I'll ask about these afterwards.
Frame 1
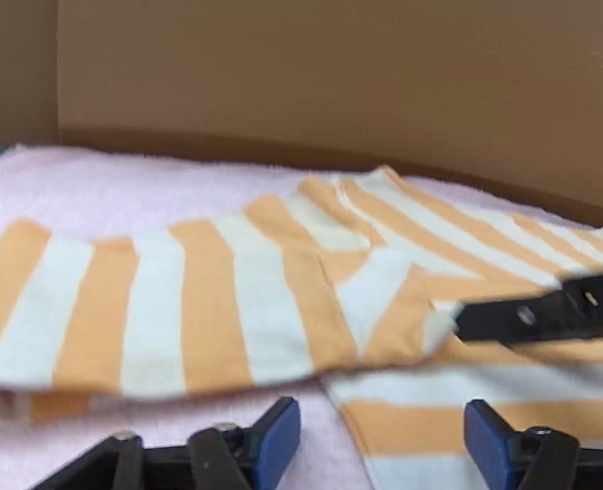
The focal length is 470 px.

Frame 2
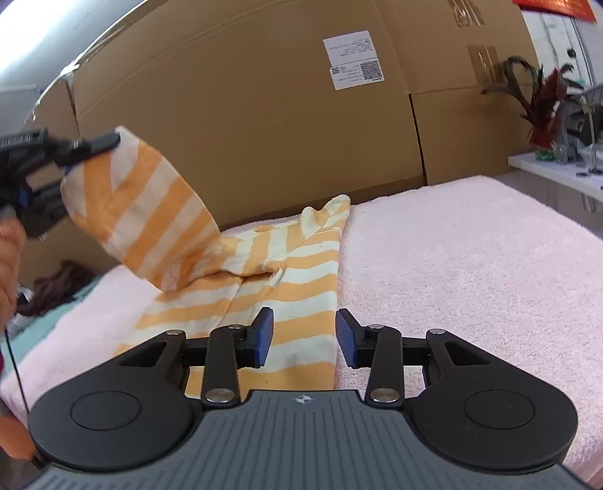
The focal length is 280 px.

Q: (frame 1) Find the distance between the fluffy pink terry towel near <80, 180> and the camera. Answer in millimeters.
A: 315
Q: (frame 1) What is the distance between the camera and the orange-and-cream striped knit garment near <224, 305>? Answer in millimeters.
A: 187
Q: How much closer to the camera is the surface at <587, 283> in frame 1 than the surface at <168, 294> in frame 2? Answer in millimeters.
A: 141
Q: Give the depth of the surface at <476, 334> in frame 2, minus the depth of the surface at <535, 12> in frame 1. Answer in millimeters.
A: -165
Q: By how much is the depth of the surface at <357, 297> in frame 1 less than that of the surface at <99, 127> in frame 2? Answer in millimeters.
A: 204
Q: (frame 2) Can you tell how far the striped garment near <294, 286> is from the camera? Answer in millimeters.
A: 238
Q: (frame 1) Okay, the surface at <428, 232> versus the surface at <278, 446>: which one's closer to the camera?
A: surface at <278, 446>
